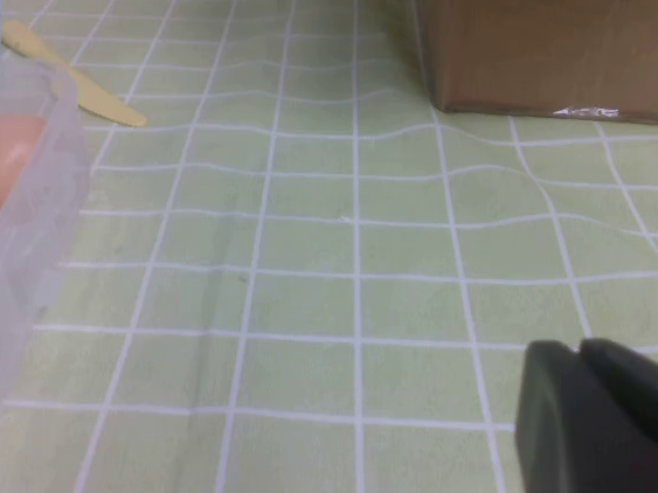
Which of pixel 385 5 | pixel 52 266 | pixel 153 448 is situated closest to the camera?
pixel 153 448

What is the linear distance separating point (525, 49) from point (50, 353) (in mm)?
290

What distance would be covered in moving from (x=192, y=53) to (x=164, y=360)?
277 mm

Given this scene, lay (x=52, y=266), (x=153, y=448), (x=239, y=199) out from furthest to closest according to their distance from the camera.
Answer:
(x=239, y=199)
(x=52, y=266)
(x=153, y=448)

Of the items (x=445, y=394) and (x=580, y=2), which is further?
(x=580, y=2)

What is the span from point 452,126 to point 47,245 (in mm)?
234

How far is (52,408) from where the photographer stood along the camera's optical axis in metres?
0.27

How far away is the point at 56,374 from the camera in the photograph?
27.8 centimetres

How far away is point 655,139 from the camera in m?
0.41

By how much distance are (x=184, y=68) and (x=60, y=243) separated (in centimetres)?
19.2

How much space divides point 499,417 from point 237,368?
10.1 cm

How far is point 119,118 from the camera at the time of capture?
0.42m

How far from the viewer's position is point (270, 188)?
0.37 metres

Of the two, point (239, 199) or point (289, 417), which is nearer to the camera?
point (289, 417)

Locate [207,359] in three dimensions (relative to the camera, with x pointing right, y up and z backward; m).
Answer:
(-0.049, -0.046, -0.284)

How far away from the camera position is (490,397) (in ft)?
0.88

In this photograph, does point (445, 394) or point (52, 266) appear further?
point (52, 266)

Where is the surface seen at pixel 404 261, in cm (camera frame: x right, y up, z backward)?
(3.5, -0.7, -32.9)

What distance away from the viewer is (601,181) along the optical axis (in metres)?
0.38

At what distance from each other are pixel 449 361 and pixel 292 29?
0.32m

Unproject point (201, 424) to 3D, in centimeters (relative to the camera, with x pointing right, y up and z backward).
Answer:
(-4.7, -6.6, -25.9)

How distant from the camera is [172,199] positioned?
365 mm

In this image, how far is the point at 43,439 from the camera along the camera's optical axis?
254mm
